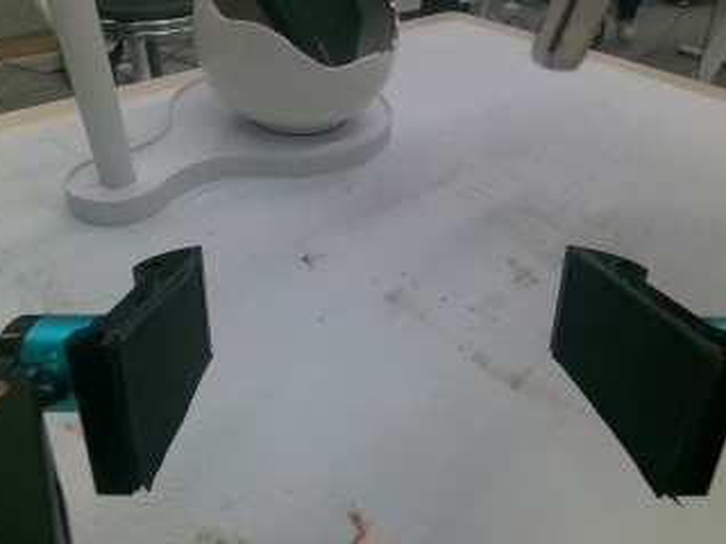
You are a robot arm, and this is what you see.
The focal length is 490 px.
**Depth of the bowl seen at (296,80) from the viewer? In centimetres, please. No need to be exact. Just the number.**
29

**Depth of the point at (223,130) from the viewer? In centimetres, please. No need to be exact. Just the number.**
34

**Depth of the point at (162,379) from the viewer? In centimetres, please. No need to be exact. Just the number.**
8

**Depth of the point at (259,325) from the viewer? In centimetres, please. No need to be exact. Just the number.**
23

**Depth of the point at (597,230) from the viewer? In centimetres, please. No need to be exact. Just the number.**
31

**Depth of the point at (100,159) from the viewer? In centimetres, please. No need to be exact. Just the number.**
27

